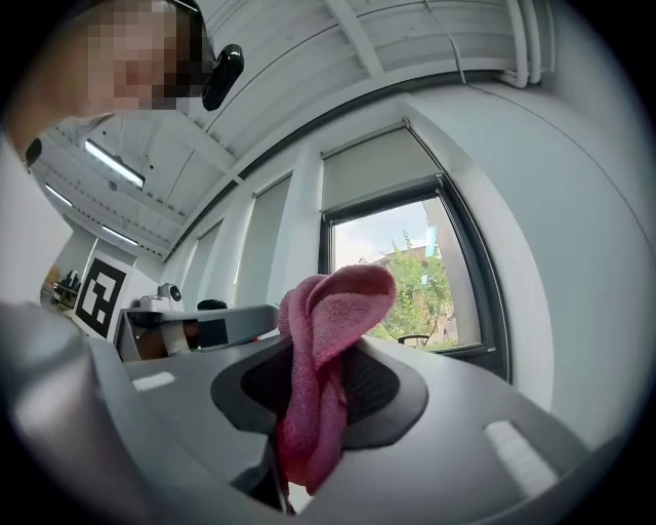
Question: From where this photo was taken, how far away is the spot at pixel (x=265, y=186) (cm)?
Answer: That's 155.7 cm.

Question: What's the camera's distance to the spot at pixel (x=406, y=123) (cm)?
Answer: About 86.0 cm.

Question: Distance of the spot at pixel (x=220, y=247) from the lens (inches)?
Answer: Estimated at 46.5 in.

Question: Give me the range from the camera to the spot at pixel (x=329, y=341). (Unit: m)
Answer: That's 0.075 m.

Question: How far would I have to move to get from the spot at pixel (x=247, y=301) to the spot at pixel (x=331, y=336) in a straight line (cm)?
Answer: Approximately 113.8 cm.

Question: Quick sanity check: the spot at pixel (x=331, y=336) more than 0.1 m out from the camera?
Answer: No.

